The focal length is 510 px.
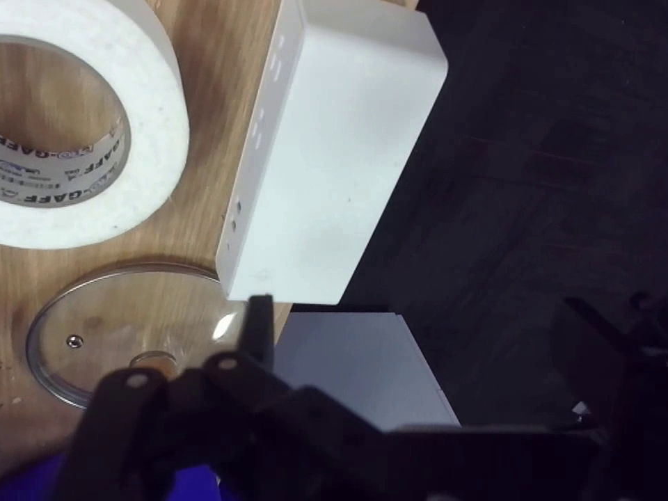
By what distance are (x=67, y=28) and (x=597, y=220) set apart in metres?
1.76

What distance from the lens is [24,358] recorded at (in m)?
0.37

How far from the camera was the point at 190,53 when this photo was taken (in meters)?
0.26

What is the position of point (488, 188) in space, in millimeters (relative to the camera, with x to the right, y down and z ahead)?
(434, -176, 1456)

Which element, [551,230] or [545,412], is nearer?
[551,230]

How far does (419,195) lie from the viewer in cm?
141.0

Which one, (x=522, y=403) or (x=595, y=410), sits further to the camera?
(x=522, y=403)

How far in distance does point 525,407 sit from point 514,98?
1737 millimetres

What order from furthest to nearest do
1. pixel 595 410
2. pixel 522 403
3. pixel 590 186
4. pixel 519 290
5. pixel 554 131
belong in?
pixel 522 403 → pixel 519 290 → pixel 590 186 → pixel 554 131 → pixel 595 410

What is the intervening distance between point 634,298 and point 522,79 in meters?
1.27

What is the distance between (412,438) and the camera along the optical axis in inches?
3.46

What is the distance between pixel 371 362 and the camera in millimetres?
1540

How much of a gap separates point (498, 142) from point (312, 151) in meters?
1.20

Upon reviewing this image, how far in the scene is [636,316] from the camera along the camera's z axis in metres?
2.17

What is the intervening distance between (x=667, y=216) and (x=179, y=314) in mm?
1870

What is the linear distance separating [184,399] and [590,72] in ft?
4.66

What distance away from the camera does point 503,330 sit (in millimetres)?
1982

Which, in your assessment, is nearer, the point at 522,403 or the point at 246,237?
the point at 246,237

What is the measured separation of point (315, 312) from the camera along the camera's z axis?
1629mm

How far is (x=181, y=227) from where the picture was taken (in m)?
0.33

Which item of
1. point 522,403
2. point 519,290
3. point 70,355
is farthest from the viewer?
point 522,403

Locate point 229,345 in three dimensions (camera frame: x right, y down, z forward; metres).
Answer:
(-0.086, 0.078, 0.419)

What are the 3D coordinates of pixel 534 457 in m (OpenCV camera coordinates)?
(0.035, 0.036, 0.090)
